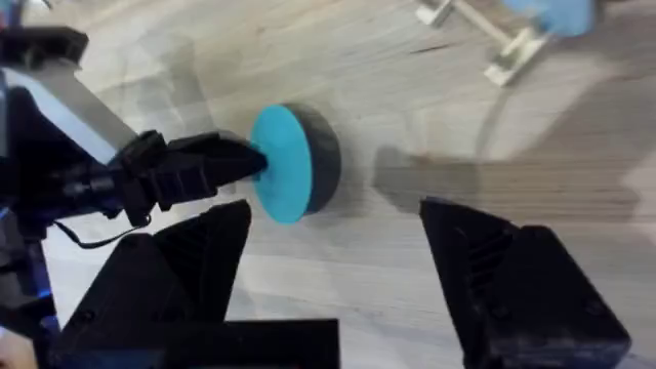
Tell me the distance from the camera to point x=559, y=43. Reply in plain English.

The depth of point x=559, y=43 is 248 mm.

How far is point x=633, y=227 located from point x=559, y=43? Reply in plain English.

distance from point x=633, y=227 to point x=559, y=43 is roughly 129 mm

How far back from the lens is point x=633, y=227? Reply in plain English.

The picture puts point x=633, y=227 at a depth of 242 mm.

